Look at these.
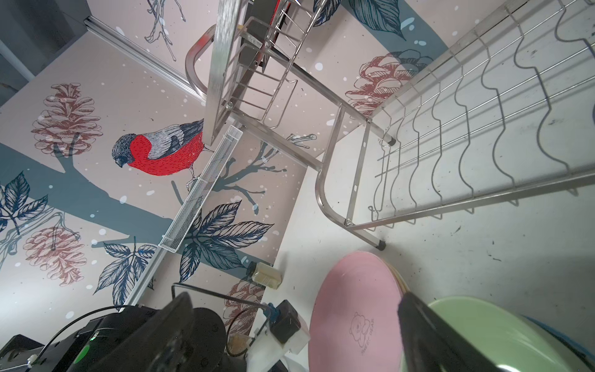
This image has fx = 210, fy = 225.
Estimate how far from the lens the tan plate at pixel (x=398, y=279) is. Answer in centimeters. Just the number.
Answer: 26.8
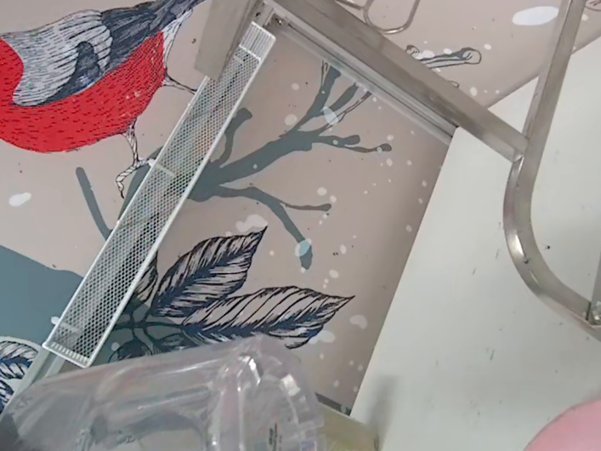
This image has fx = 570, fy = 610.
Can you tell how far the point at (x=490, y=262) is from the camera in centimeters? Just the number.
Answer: 60.7
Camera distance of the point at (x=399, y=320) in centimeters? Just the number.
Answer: 76.2
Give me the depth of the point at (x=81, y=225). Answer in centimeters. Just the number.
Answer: 79.3
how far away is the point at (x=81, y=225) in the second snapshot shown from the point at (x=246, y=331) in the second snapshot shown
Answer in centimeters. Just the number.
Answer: 24.9
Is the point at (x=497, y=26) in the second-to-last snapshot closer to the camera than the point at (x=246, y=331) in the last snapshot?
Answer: Yes.
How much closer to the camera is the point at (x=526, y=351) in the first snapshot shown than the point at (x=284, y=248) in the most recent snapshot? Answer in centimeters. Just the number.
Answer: 73.3
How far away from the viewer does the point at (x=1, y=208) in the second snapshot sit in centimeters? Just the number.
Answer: 77.3
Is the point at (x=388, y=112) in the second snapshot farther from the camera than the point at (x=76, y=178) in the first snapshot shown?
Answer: Yes.
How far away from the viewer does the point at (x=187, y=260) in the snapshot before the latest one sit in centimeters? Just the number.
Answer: 72.2
